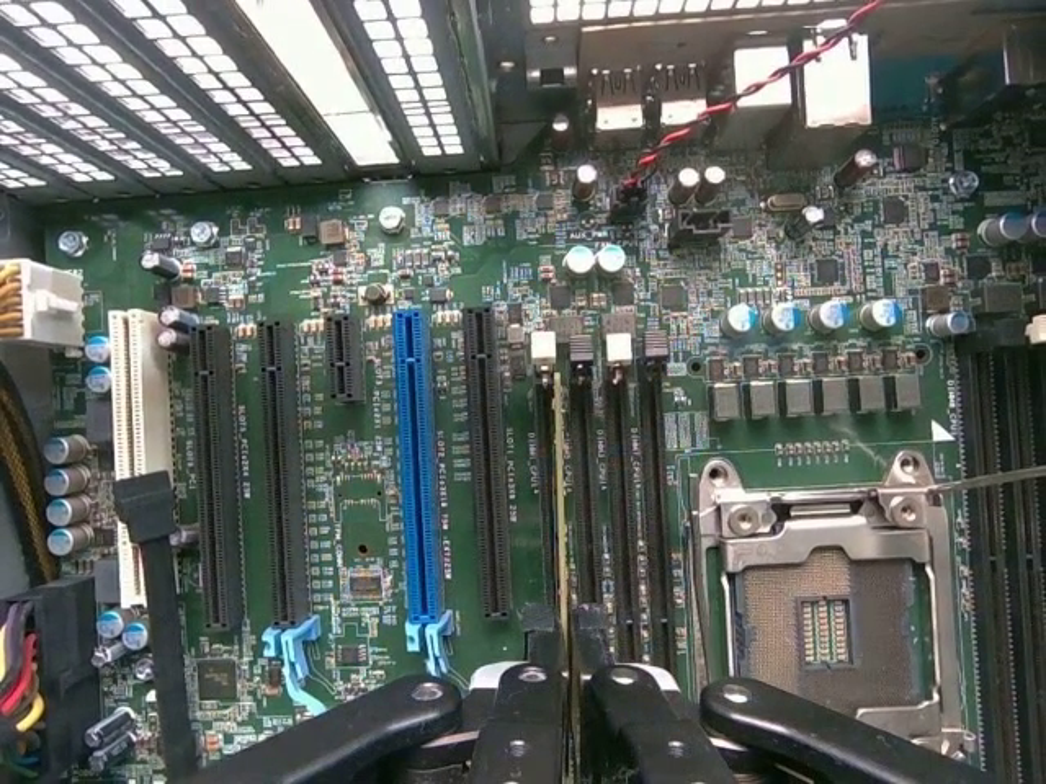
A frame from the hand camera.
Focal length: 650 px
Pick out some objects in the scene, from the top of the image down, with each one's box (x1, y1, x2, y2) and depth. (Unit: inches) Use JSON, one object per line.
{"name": "green computer motherboard", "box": [47, 119, 1046, 761], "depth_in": 6.8}
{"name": "white plastic power connector", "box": [0, 258, 83, 348], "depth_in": 7.0}
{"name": "white plastic power connector", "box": [1025, 314, 1046, 345], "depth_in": 6.7}
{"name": "black flat cable", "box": [113, 470, 199, 781], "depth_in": 6.9}
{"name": "black power connector", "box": [7, 577, 101, 784], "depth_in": 7.2}

